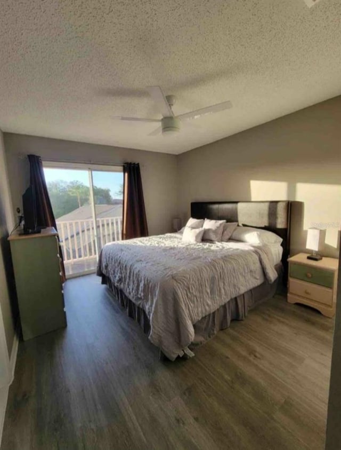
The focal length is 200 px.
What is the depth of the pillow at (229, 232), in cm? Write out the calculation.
Opposite edges: (235, 222), (222, 241)
Real span: about 38.8 cm
Span in the image = sqrt((235 - 222)^2 + (241 - 222)^2) = 23 px
Distance from the camera = focal length * real span / span in the image = 200 * 38.8 / 23 = 337.4 cm
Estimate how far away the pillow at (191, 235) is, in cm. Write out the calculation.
Opposite edges: (182, 235), (203, 235)
Real span: about 34.3 cm
Span in the image = 203 - 182 = 21 px
Distance from the camera = focal length * real span / span in the image = 200 * 34.3 / 21 = 326.7 cm
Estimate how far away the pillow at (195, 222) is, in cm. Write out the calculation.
Opposite edges: (186, 222), (203, 224)
Real span: about 31.3 cm
Span in the image = sqrt((203 - 186)^2 + (224 - 222)^2) = 17 px
Distance from the camera = focal length * real span / span in the image = 200 * 31.3 / 17 = 368.2 cm
